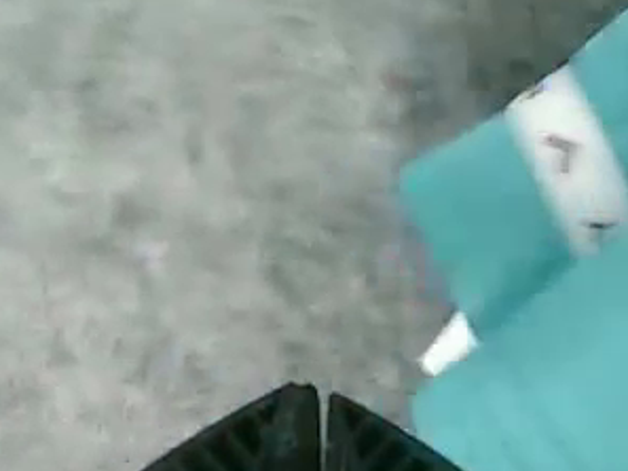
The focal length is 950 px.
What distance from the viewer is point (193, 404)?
19.1 cm

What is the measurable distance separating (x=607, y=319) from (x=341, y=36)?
65 millimetres

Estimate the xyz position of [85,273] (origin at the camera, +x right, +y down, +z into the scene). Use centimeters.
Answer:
(-4.2, 0.7, 18.1)

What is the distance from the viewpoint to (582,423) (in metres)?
0.129

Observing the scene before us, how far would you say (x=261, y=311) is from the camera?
0.593 ft

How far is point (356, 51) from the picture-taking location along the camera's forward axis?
158 mm

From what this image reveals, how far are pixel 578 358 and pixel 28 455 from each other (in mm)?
121

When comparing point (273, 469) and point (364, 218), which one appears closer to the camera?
point (273, 469)

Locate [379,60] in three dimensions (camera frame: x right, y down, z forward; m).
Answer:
(0.011, -0.029, 0.159)

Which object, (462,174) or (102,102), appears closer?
(462,174)

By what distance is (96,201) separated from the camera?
0.175 metres

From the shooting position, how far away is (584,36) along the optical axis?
154 millimetres

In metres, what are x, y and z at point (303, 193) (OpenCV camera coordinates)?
(-0.002, -0.008, 0.170)

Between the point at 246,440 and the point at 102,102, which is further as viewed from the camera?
the point at 102,102

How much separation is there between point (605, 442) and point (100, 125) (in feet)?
0.324

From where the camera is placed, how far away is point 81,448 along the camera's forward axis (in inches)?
7.77

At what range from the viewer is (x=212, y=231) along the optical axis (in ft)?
0.574

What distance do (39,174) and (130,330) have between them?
0.034 m

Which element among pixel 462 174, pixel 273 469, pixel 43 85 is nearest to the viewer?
pixel 273 469

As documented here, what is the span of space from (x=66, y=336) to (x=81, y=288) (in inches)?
0.45

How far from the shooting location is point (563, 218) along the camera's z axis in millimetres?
131

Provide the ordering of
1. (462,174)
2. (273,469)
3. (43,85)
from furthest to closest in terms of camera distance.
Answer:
1. (43,85)
2. (462,174)
3. (273,469)

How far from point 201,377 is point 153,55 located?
0.063m
